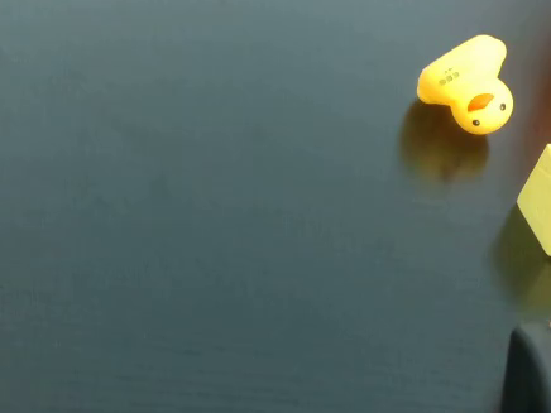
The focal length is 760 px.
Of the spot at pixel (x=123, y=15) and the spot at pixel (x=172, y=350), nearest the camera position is the spot at pixel (x=172, y=350).
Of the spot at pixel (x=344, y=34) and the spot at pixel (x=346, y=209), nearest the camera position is the spot at pixel (x=346, y=209).
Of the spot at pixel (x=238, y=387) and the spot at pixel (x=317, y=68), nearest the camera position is the spot at pixel (x=238, y=387).
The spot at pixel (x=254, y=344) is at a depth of 27.5 centimetres.
